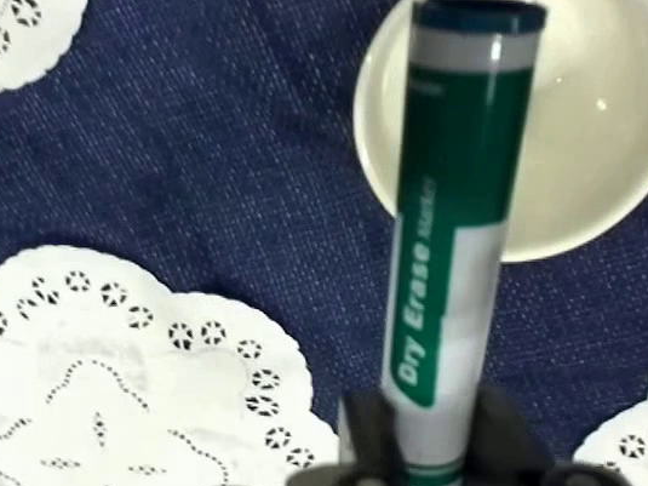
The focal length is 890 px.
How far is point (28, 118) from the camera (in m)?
0.374
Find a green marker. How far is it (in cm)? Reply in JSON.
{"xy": [459, 264], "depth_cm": 14.2}
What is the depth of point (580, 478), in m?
0.130
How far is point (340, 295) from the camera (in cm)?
40.1
